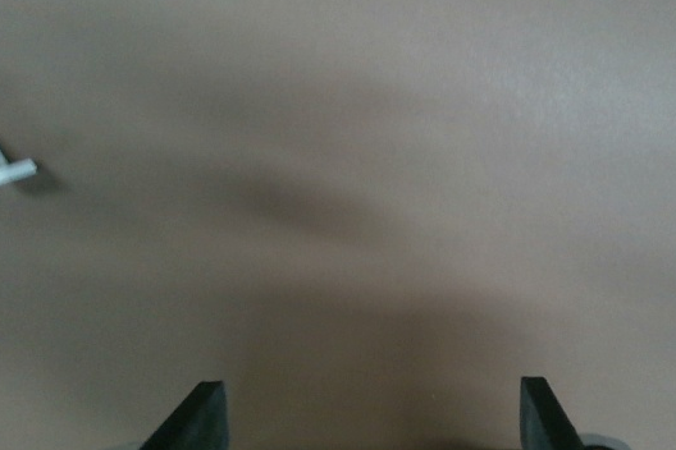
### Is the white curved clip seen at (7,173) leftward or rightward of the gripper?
left

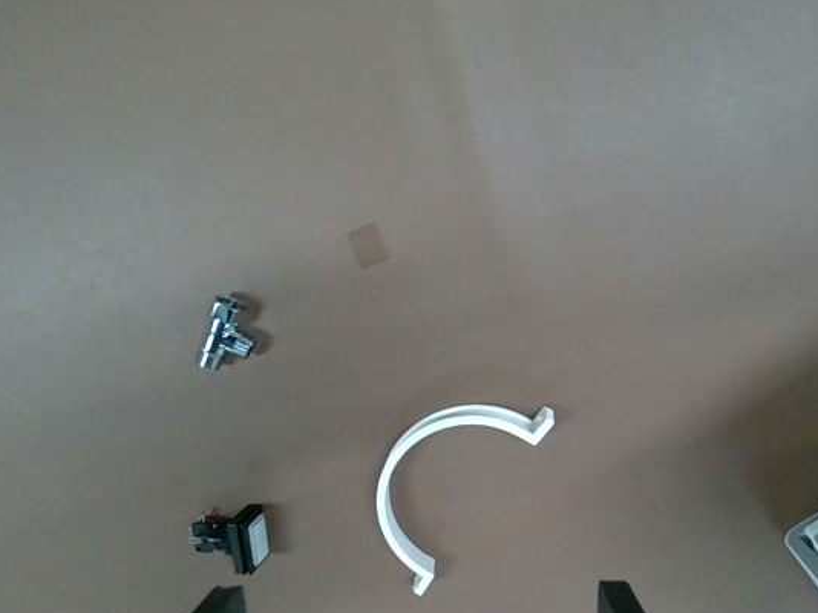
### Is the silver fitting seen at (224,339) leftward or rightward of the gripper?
left

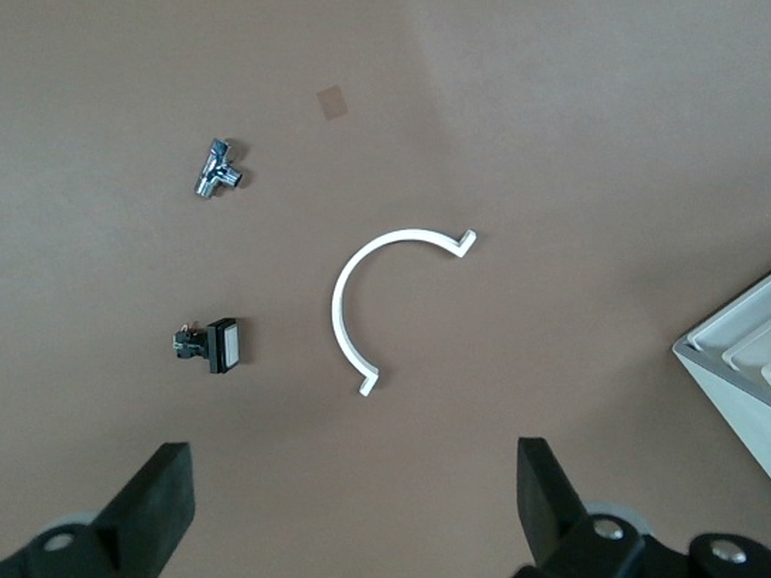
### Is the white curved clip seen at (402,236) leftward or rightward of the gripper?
right

